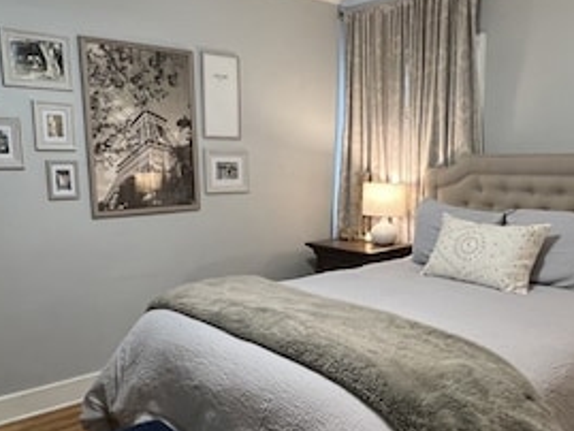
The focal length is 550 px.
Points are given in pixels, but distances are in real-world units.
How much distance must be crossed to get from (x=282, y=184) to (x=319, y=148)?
1.38ft

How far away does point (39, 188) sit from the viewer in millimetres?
3044

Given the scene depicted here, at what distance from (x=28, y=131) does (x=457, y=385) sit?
100 inches

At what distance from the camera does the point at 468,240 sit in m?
2.57

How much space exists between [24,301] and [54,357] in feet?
1.17

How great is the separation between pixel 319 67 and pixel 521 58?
148 cm

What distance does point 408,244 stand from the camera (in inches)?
146

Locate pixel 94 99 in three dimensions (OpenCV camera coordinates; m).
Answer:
(-1.01, -0.62, 3.15)

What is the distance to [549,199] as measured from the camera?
283 cm

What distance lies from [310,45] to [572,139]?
195 centimetres

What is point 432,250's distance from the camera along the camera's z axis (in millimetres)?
2918

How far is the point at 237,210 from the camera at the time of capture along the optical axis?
12.3 ft

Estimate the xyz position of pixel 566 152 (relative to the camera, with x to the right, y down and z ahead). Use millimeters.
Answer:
(1570, -345, 2916)

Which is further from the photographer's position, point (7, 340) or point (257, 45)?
point (257, 45)

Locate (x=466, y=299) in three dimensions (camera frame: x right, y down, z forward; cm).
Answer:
(75, 35, 218)

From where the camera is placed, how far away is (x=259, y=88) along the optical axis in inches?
149

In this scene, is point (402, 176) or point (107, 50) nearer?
point (107, 50)

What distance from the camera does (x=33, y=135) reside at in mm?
3002

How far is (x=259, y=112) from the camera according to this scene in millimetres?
3785

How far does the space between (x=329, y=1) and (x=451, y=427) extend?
3.54 metres
